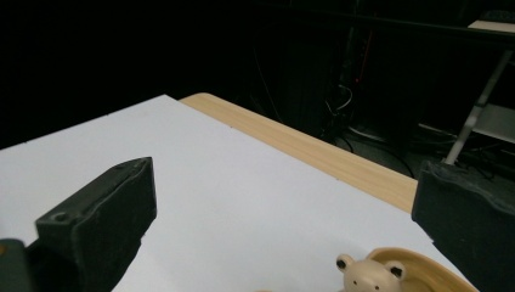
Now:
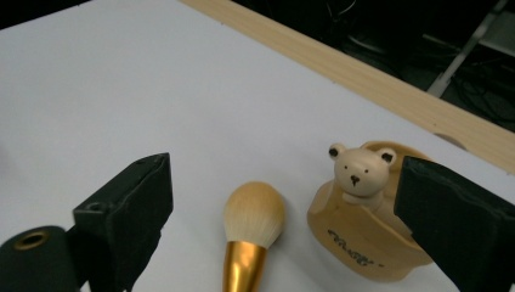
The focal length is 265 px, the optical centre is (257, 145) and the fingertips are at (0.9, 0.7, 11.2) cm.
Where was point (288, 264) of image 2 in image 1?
out of view
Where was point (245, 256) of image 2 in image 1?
out of view
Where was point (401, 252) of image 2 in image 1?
out of view
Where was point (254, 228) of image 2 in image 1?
out of view
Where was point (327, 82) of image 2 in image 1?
[331, 179]
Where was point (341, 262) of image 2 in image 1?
out of view
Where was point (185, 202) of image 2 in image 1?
out of view
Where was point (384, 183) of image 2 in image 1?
out of view
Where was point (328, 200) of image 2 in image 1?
out of view
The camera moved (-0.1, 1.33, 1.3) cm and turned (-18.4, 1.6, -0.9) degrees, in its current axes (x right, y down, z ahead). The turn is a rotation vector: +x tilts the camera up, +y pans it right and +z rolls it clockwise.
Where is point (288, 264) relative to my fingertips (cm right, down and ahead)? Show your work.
Match in image 1: out of view, so can't triangulate
Depth by eye ≈ 19.9 cm
Right of the camera = (x - centre x) × depth / focal length = (288 - 257) × 19.9 / 265 = 2.3 cm
Down from the camera = (y - centre y) × depth / focal length = (264 - 145) × 19.9 / 265 = 8.9 cm
Offset = (right, down, depth) - fingertips = (2.3, 8.9, 19.9) - (0.9, 0.7, 11.2) = (1.4, 8.2, 8.7) cm
Between the fingers? no
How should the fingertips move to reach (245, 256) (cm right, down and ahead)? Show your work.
Match in image 1: out of view, so can't triangulate
Depth by eye ≈ 18.1 cm
Right of the camera = (x - centre x) × depth / focal length = (245 - 257) × 18.1 / 265 = -0.8 cm
Down from the camera = (y - centre y) × depth / focal length = (256 - 145) × 18.1 / 265 = 7.6 cm
Offset = (right, down, depth) - fingertips = (-0.8, 7.6, 18.1) - (0.9, 0.7, 11.2) = (-1.7, 6.9, 6.9) cm
Between the fingers? no
